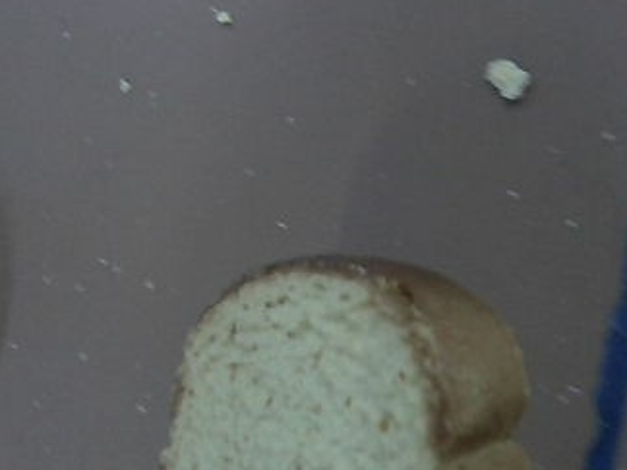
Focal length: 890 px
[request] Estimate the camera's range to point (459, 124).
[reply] About 30.6 centimetres.
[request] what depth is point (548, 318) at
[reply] About 27.3 centimetres.
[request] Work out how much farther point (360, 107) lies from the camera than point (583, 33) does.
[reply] About 4.4 centimetres.
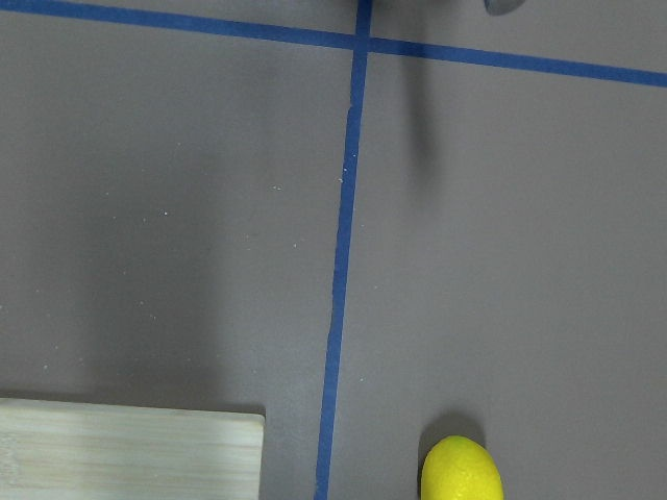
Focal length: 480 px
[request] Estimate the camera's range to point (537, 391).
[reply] About 36.4 centimetres.
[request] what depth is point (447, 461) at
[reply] About 33.3 centimetres.
